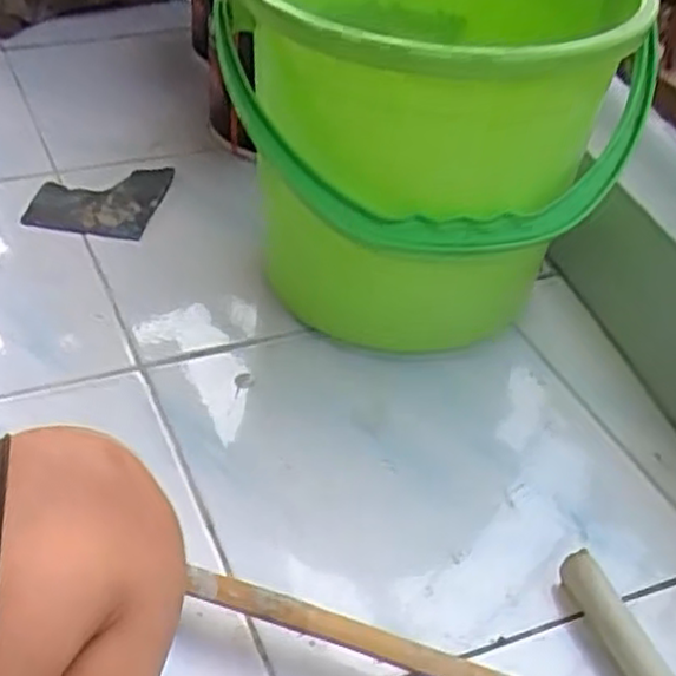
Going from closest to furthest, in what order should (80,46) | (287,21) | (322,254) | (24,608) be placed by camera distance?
1. (24,608)
2. (287,21)
3. (322,254)
4. (80,46)

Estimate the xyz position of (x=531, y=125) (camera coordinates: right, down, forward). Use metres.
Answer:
(0.138, -0.152, 0.674)

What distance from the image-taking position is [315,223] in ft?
2.184

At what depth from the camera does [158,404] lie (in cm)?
67.4

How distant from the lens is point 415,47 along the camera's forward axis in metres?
0.583

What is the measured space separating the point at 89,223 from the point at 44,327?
0.455 feet

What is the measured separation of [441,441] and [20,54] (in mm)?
876

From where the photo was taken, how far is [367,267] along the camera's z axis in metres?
0.665

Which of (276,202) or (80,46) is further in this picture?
(80,46)

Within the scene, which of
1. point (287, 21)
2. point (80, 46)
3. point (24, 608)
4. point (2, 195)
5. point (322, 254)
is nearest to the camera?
point (24, 608)

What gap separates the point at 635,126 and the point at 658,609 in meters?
0.354

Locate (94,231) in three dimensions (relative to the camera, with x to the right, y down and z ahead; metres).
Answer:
(-0.220, -0.096, 0.813)

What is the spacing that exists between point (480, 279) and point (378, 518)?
19.3cm

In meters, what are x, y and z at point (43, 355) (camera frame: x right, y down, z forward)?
(-0.227, 0.013, 0.684)

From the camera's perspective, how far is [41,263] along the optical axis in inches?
31.73

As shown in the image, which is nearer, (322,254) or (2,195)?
(322,254)

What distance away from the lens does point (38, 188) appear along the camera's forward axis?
0.857 metres

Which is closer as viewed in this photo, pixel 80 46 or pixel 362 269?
pixel 362 269

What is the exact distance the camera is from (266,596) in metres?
0.500

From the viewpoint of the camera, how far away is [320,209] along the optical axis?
64.9 centimetres

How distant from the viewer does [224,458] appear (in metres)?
0.655

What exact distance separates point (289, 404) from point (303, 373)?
32 millimetres

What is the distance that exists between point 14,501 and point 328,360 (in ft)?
1.264
